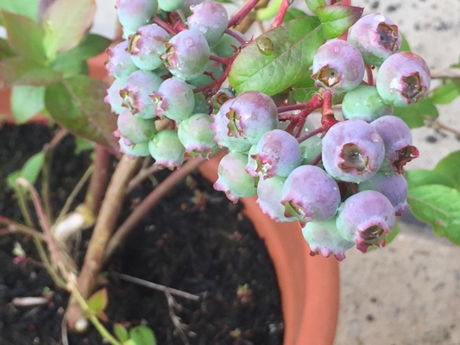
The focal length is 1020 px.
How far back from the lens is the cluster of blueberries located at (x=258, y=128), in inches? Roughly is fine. Estimated at 9 in.
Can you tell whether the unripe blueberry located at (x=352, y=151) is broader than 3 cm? no
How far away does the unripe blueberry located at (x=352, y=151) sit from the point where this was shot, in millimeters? About 218 mm.
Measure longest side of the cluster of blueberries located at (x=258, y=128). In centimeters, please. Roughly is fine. Best guess, 7 cm.
